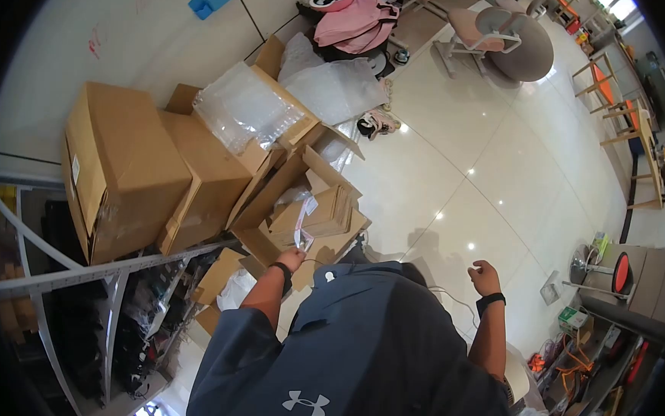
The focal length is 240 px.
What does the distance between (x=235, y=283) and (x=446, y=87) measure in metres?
1.857

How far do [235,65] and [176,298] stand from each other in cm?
142.0

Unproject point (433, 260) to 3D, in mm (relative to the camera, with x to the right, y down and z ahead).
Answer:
(620, 324, 1321)

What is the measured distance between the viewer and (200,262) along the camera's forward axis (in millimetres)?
1142

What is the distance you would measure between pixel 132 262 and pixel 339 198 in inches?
38.08

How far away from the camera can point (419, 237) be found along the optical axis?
4.340 ft

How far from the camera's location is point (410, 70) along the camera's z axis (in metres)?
1.307

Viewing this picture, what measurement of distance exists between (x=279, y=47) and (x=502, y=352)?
4.886 ft

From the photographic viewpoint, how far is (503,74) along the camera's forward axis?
1.209 meters

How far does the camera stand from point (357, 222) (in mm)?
1145

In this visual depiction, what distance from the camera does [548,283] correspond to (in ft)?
3.615

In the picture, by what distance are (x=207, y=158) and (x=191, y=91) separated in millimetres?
376

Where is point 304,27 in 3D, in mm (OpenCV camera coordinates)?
(-161, -988, 996)

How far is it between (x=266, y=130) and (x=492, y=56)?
68.01 inches

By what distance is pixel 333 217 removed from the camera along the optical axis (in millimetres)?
1001

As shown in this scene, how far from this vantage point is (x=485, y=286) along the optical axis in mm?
470

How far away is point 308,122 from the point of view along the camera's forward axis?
951 millimetres

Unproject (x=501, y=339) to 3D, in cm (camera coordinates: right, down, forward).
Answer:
(36.7, 28.7, 35.0)
